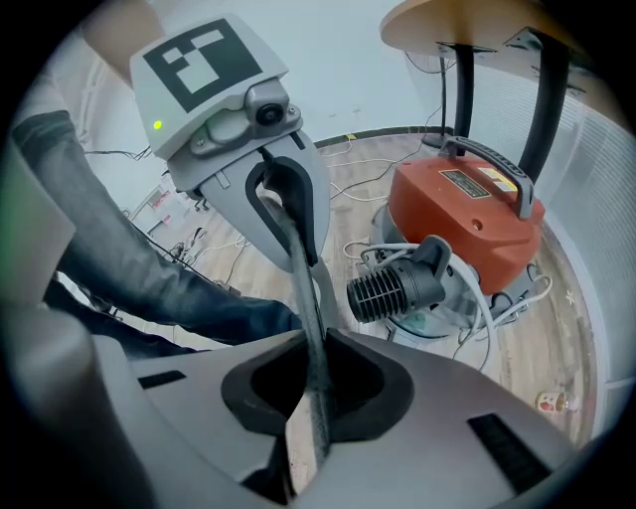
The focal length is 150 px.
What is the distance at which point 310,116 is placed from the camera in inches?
49.52

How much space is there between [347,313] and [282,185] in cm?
47.7

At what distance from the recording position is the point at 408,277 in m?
0.132

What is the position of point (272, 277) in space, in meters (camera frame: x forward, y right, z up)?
(0.680, -0.225, -0.104)

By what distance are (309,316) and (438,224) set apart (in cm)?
14.4

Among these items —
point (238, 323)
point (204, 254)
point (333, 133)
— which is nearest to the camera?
point (238, 323)

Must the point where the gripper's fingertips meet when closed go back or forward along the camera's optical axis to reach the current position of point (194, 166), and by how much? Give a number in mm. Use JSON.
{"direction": "back", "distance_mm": 32}

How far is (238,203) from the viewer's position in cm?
9.5

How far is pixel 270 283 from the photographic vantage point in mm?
667

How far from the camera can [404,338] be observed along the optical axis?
0.361 meters

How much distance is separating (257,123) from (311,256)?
112mm

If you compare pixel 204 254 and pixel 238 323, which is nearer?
pixel 238 323

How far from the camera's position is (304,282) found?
12.2cm

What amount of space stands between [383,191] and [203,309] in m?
0.958

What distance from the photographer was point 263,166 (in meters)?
0.100

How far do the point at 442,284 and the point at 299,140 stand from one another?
18.6cm

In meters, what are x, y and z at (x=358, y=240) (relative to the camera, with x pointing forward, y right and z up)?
(0.667, 0.171, 0.072)

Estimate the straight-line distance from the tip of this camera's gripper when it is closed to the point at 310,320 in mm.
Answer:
4

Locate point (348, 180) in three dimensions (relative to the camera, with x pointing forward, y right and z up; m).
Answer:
(0.963, 0.192, 0.523)

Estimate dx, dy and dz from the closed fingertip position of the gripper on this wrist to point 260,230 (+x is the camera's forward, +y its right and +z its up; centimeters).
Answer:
(0.0, -3.8, 7.2)

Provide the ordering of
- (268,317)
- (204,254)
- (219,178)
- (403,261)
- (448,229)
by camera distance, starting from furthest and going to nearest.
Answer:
(204,254)
(268,317)
(403,261)
(448,229)
(219,178)

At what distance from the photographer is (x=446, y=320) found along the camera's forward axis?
15.9 cm

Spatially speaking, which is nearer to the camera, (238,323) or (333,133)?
(238,323)

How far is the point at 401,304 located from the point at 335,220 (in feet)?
2.245

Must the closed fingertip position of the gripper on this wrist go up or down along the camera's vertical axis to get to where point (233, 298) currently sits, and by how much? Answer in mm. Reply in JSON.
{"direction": "down", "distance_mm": 47}

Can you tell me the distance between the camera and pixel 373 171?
95.5 centimetres

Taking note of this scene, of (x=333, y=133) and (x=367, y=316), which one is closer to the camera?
(x=367, y=316)
